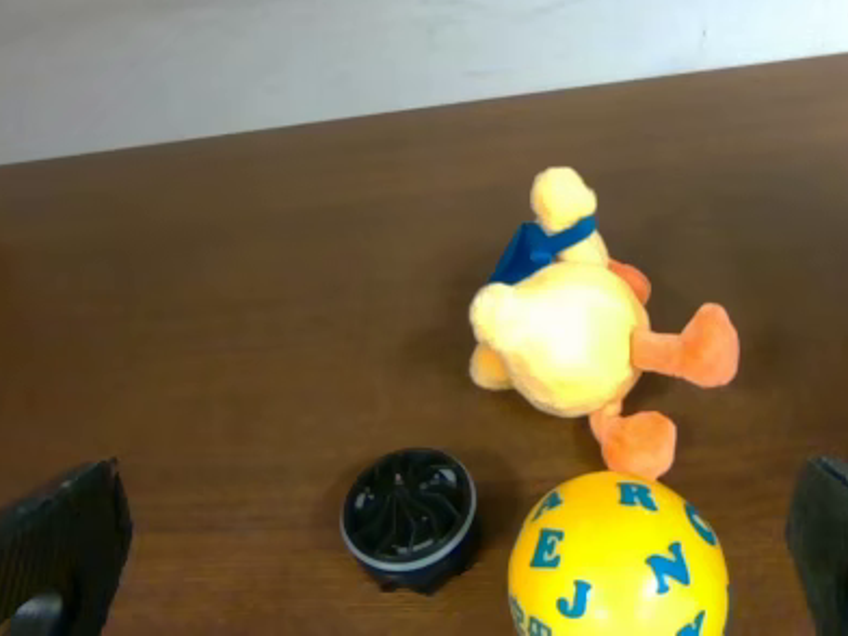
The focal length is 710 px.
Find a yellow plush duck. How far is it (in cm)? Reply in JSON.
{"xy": [570, 345], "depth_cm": 28.5}
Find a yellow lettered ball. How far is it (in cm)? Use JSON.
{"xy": [617, 561], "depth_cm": 20.6}
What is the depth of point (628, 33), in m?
0.582
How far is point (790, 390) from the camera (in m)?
0.308
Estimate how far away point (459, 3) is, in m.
0.575
